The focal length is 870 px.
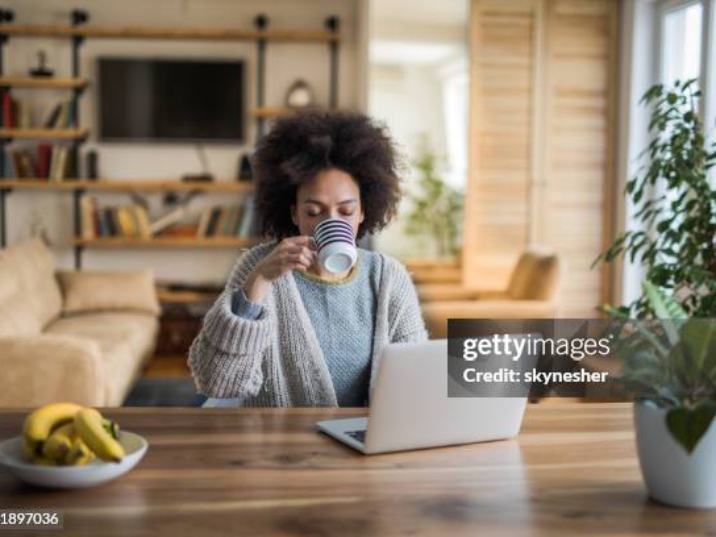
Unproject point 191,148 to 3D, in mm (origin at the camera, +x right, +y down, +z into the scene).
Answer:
(-1135, -821, 5934)

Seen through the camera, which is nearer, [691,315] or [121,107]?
[691,315]

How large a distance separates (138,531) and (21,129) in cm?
509

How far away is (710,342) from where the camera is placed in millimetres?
1151

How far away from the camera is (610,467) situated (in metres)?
1.33

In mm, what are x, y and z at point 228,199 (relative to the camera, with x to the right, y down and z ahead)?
(-893, -476, 5991)

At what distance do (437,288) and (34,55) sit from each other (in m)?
3.07

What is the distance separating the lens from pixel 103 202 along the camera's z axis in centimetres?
595

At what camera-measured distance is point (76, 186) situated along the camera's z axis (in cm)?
565

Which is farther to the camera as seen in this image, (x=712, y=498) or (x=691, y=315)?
(x=691, y=315)

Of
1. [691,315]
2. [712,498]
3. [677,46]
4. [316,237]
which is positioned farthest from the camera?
[677,46]

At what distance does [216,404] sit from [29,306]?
2.76 meters

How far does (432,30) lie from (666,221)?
315cm

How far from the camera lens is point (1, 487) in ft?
3.96

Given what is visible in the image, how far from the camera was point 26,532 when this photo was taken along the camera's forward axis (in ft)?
3.45

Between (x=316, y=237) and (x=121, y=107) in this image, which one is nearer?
(x=316, y=237)

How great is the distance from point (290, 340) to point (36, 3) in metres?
4.68

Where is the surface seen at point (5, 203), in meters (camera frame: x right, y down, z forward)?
(-2.36, -0.44, 5.86)

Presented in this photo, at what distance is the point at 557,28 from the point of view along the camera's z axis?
5.24 m

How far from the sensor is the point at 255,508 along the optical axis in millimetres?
1140

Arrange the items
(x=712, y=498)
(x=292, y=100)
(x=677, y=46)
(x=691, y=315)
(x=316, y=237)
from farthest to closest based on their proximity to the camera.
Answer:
(x=292, y=100), (x=677, y=46), (x=691, y=315), (x=316, y=237), (x=712, y=498)

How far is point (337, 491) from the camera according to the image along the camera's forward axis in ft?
3.96

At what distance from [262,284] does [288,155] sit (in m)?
0.49
